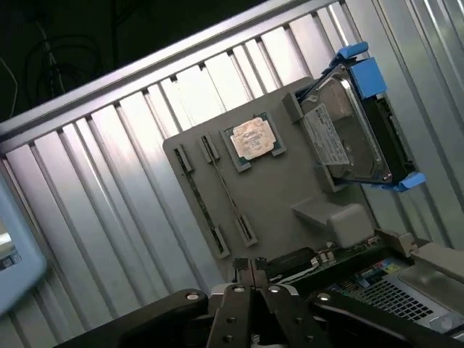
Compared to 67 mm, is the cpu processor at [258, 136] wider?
Nope.
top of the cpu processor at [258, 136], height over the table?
The top of the cpu processor at [258, 136] is 23 mm above the table.
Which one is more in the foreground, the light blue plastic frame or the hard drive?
Between the light blue plastic frame and the hard drive, the one more in the foreground is the hard drive.
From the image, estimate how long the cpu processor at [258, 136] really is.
The longest side of the cpu processor at [258, 136] is approximately 63 mm.
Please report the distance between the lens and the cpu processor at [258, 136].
From the lens, the cpu processor at [258, 136] is about 344 mm away.
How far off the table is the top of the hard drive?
The top of the hard drive is 156 mm above the table.
